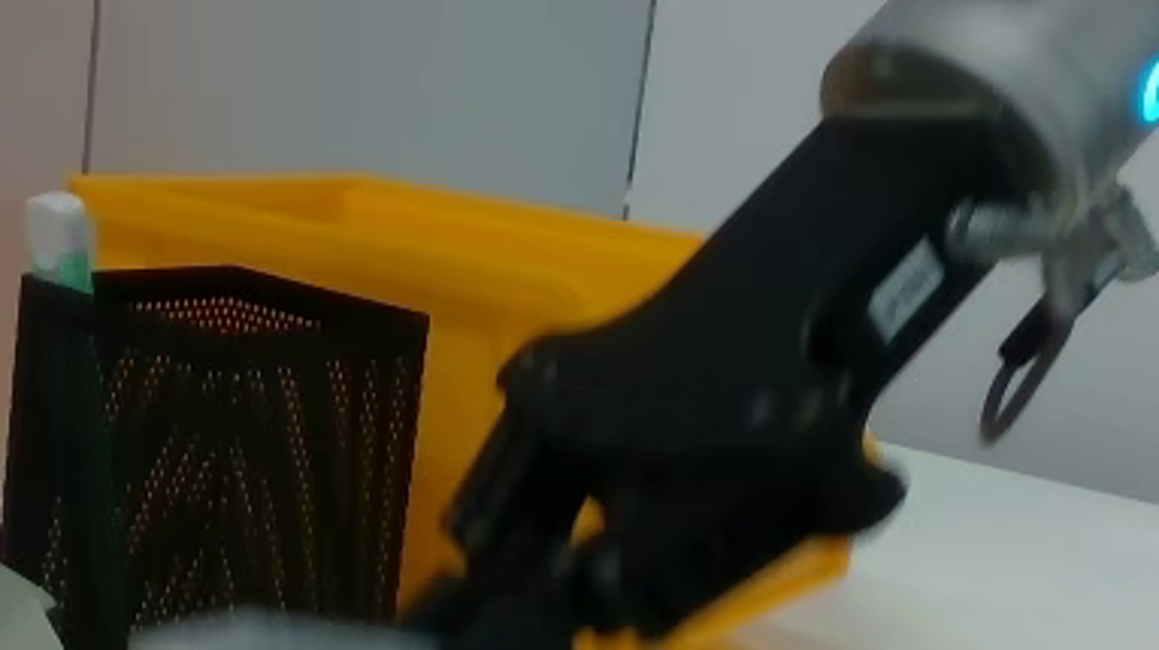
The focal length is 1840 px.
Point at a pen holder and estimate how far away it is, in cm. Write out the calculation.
Position in the image: (210, 458)
Opposite edges: (4, 517), (399, 549)
Size in pixels = √((399 − 4)² + (549 − 517)²) = 396 px
Physical size ≈ 9.6 cm
Depth = focal length × physical size / size in pixels = 1840 × 9.6 / 396 = 44.6 cm
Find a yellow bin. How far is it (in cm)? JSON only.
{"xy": [497, 273], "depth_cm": 47.4}
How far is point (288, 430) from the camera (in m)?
0.421
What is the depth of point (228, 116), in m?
0.708
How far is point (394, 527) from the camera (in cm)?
46.0
